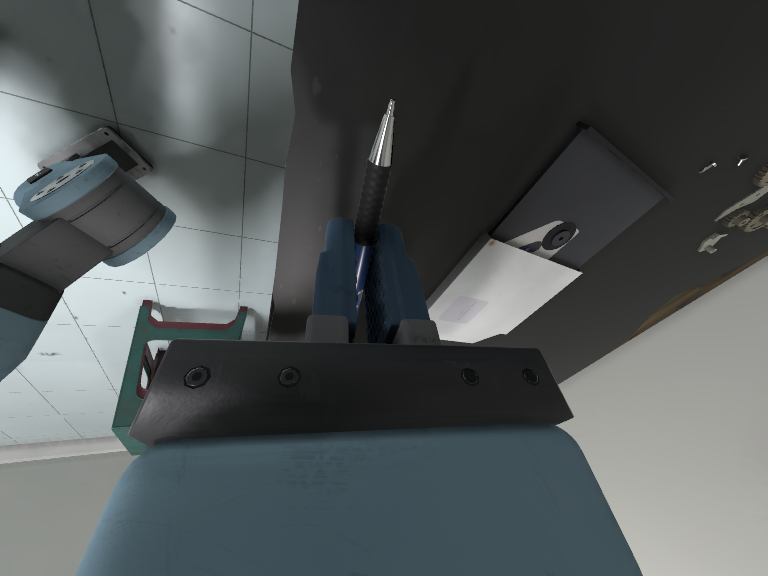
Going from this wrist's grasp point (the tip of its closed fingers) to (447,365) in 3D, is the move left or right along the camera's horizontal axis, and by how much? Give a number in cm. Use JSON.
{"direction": "right", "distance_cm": 2.8}

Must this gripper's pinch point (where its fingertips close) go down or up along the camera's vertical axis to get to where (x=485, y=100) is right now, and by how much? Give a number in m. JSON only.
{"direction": "up", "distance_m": 0.082}

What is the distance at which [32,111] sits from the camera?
652 mm

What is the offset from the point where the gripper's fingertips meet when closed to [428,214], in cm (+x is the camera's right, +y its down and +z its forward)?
(4.2, -3.4, 5.9)

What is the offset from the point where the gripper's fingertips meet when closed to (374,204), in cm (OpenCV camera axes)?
(0.8, -1.5, -2.9)

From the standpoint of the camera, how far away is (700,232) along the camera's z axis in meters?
0.273

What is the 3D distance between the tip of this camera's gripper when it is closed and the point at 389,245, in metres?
0.026

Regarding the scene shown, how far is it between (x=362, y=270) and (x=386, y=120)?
0.062 metres

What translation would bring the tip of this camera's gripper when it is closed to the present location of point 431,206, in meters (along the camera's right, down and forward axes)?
(0.044, -0.039, 0.055)

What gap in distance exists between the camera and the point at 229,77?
68.1 centimetres

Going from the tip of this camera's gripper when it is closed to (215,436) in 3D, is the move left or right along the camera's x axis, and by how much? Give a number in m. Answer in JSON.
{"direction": "left", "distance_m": 0.020}

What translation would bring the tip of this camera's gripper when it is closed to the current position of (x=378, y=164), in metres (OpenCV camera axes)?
(0.010, -0.024, -0.040)

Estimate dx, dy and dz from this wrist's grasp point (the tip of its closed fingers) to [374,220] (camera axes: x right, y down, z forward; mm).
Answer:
(8, -10, -23)

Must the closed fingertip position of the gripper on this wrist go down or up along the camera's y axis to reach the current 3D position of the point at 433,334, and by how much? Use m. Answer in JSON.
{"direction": "down", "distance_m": 0.030}

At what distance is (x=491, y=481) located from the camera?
54mm

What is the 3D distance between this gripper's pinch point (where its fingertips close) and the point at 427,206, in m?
0.078

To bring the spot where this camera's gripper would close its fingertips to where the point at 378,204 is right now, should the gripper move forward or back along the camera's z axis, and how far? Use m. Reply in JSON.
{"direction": "back", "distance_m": 0.028}

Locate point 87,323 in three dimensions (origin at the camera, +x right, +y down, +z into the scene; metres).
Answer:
(-1.228, 0.147, 1.141)
